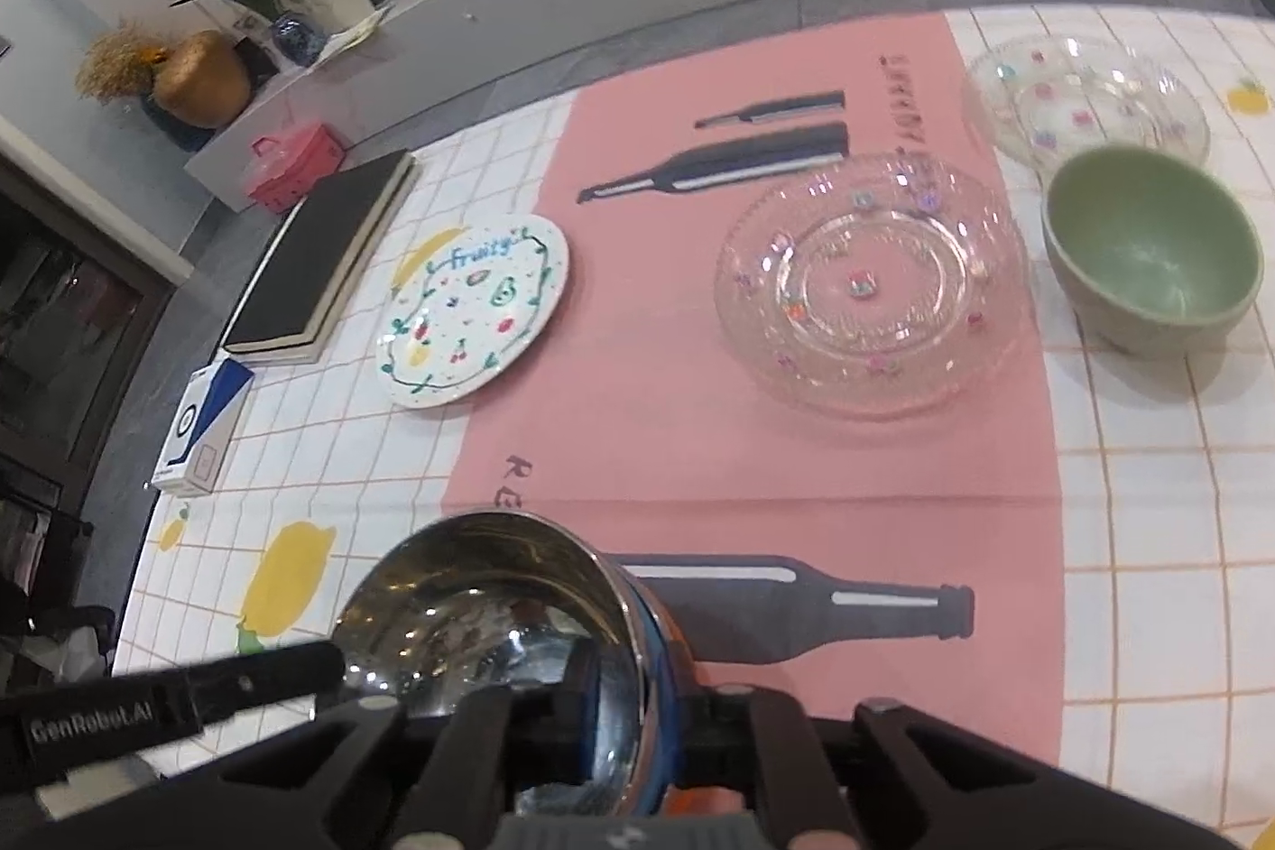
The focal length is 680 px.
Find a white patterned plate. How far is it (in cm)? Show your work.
Position in the image: (479, 301)
Edge pixels: (389, 391), (555, 225)
Size in pixels = sqrt((555 - 389)^2 + (391 - 225)^2) = 235 px
Actual size ≈ 14.6 cm
Distance = focal length * actual size / size in pixels = 680 * 14.6 / 235 = 42.2 cm
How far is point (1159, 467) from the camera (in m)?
0.204
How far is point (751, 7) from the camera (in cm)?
115.7
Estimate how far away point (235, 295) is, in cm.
170.3
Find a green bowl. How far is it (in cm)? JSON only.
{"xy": [1156, 256], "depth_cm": 21.7}
